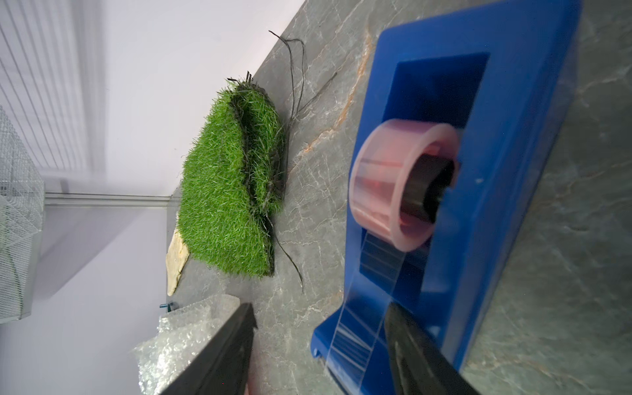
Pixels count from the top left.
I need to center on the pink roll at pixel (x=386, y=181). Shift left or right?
right
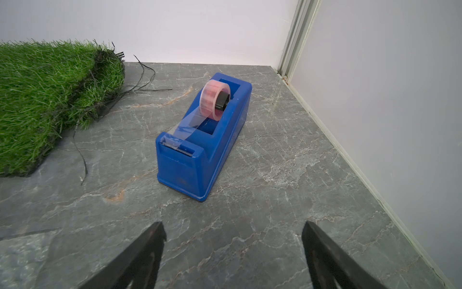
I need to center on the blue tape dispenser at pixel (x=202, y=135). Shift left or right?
left
